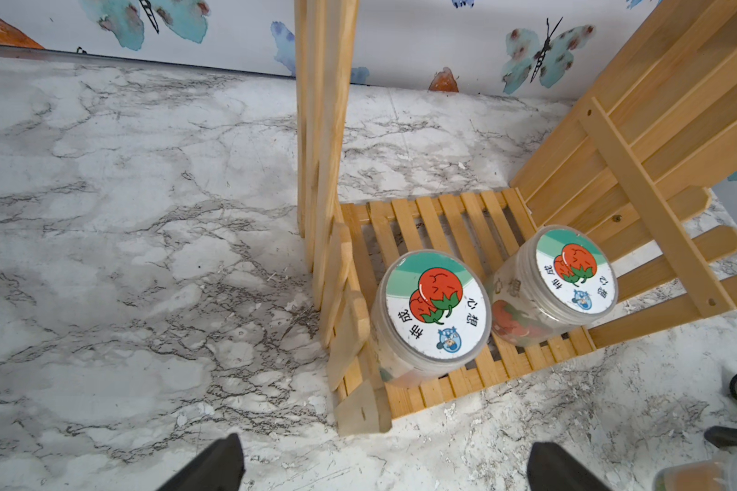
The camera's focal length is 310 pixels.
- Quick one: lateral offset from the jaws to the cup lid at <436, 298>?
- Right 3.7 centimetres.
- how far away is the cup lid at <436, 298> from the camera in this shot
- 21.6 centimetres.
